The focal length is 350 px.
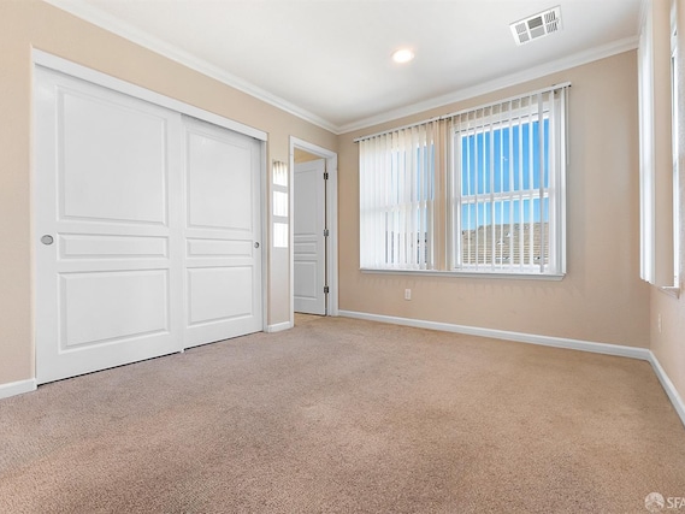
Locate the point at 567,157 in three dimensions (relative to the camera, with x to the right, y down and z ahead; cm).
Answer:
(198, -88, 308)

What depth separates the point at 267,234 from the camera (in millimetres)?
3778

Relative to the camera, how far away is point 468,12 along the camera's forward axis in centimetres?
247

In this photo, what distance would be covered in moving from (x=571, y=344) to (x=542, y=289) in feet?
1.73

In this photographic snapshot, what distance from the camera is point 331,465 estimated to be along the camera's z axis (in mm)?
1345

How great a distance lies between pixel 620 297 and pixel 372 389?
2276 millimetres

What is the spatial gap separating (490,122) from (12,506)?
159 inches

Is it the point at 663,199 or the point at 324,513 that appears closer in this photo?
the point at 324,513

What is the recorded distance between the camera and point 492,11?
246 centimetres

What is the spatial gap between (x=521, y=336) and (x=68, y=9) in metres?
4.40

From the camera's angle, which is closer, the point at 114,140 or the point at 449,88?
the point at 114,140

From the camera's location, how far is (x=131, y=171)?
2.69 m

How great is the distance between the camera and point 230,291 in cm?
349

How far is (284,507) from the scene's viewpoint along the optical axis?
3.66 feet

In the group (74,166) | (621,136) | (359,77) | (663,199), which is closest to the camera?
(663,199)

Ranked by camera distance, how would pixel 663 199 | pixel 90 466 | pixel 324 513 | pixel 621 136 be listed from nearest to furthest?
pixel 324 513 → pixel 90 466 → pixel 663 199 → pixel 621 136

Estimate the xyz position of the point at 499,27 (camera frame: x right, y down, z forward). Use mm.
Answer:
(1179, -1736, 2644)

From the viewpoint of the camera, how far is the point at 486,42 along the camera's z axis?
9.32 ft

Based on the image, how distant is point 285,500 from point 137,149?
8.80 feet

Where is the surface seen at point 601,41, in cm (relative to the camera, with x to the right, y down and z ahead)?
(210, -175, 285)

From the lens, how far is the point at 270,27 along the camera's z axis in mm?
2612

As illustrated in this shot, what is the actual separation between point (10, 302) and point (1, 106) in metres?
1.15
